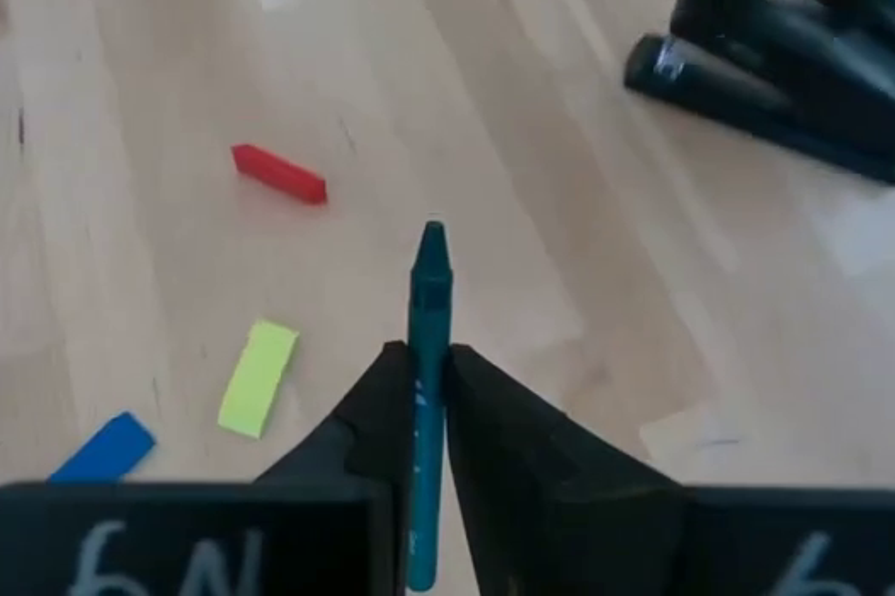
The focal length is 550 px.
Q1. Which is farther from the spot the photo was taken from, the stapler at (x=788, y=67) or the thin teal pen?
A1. The stapler

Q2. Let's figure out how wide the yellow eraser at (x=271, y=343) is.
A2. 2.0 centimeters

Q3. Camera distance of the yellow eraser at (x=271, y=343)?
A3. 24.8 centimeters

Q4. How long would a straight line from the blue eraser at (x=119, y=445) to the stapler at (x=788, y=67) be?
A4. 35.9 centimeters

